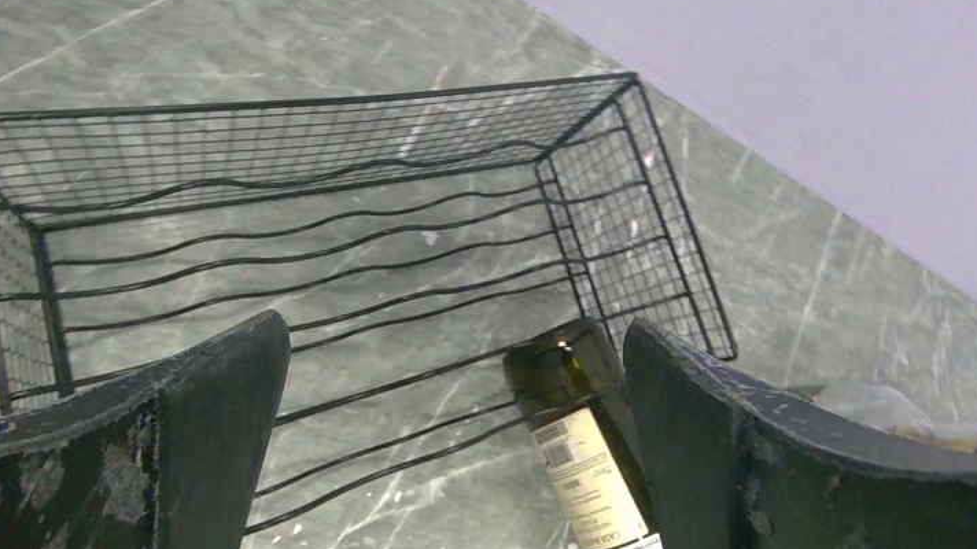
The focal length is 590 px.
Operator: How far is the bottle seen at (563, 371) from the closed-fingertip point along each camera axis (x right, y down, z forward)? Report x, y, z in cm, measured from the fingertips.
Robot: (5.8, 5.5, 21.4)
Operator: the fingertips are the origin. camera axes are x right, y down, z forward. where is the label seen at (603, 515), in cm?
Robot: (7.8, 13.6, 19.4)
